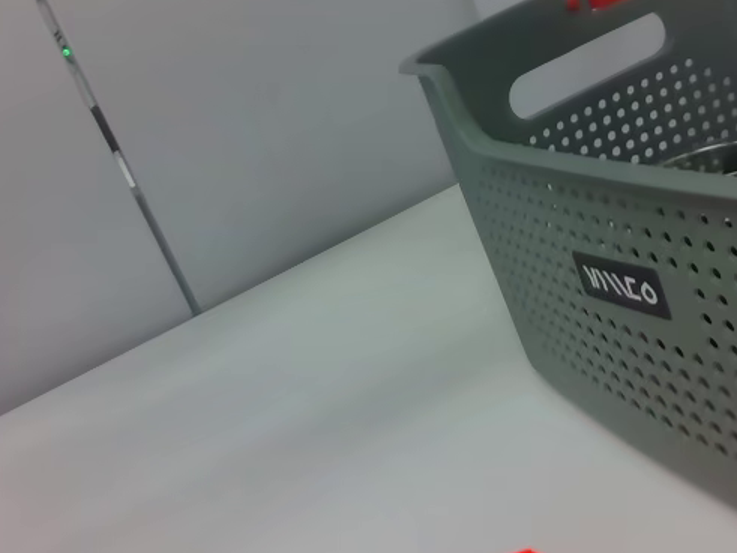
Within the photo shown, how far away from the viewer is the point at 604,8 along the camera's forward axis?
1.726ft

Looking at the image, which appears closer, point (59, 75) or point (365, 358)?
point (365, 358)

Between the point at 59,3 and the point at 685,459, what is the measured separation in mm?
640

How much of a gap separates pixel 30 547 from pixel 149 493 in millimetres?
82

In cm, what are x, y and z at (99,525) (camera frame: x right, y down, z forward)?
(-17.1, 15.8, 58.2)

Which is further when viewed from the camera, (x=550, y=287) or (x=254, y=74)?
(x=254, y=74)

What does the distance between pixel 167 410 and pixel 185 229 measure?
0.757ft

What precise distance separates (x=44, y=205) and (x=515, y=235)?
533mm

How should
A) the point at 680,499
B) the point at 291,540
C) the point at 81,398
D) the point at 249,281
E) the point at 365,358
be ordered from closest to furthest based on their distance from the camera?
1. the point at 680,499
2. the point at 291,540
3. the point at 365,358
4. the point at 81,398
5. the point at 249,281

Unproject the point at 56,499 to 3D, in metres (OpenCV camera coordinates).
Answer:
(-0.218, 0.156, 0.640)

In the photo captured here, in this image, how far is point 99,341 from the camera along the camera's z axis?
2.887 feet

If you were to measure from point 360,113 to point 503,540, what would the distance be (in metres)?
0.558

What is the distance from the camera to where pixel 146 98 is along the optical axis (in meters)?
0.828

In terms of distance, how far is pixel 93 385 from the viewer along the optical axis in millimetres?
816

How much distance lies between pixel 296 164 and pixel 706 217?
628 mm

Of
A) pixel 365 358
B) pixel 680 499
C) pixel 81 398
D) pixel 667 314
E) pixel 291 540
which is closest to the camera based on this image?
pixel 667 314

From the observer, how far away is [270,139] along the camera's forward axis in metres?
0.877

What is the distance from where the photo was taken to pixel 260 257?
90.9 cm

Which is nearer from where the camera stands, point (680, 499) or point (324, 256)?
point (680, 499)

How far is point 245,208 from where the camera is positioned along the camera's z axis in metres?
0.888

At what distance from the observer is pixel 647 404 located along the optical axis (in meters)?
0.398

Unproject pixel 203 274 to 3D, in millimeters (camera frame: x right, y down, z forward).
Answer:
(-163, -2, 894)

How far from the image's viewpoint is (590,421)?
477 mm
